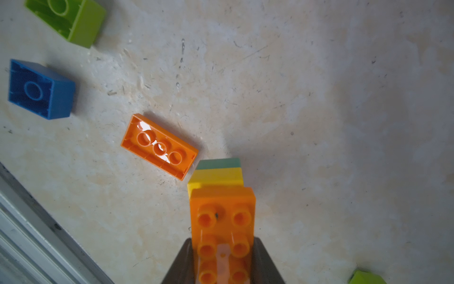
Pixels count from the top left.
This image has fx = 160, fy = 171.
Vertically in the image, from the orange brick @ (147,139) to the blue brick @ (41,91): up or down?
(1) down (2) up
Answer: 2
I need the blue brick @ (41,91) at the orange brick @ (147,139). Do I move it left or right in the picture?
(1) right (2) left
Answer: 1
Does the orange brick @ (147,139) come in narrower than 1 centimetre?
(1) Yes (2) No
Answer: 2
